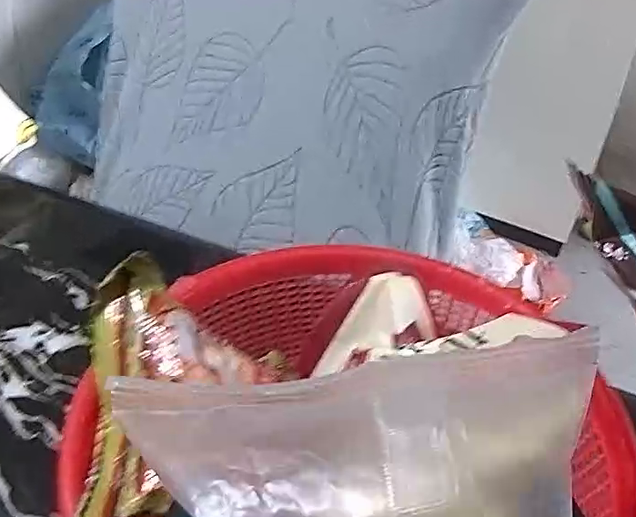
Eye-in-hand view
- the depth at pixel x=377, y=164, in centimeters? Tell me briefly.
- Around 50.2 centimetres.
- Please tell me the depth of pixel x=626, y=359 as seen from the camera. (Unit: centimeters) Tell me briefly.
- I'd estimate 128.3 centimetres.
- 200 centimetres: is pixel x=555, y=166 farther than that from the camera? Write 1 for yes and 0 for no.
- 0
